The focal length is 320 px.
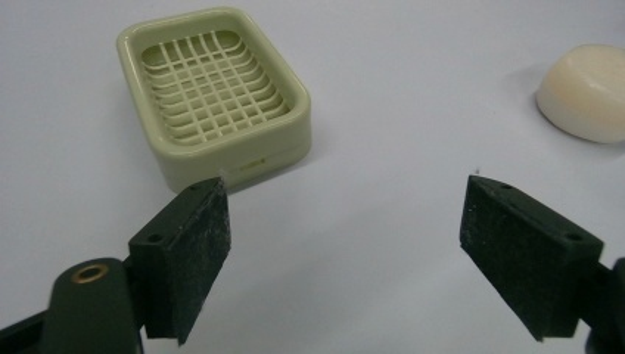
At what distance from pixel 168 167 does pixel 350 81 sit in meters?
0.14

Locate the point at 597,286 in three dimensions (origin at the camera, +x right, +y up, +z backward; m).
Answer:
(0.057, -0.022, -0.063)

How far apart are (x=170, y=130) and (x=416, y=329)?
0.15m

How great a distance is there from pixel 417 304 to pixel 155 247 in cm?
12.1

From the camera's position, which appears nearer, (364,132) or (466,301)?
(466,301)

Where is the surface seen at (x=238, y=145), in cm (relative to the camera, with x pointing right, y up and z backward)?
(-3.6, 1.5, -15.4)

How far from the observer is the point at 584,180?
190 mm

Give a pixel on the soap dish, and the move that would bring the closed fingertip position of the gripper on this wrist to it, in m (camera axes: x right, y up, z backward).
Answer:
(214, 92), offset (-0.069, 0.059, -0.079)

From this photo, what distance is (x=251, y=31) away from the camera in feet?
0.68

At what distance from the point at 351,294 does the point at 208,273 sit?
82mm

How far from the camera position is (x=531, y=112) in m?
0.22

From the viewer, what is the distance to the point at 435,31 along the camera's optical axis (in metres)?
0.28

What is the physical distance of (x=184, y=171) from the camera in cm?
15.2

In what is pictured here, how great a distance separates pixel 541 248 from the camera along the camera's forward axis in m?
0.07

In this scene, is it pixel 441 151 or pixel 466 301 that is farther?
pixel 441 151

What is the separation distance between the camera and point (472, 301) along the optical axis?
146 mm

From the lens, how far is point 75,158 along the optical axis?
0.18m

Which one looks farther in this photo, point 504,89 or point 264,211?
point 504,89
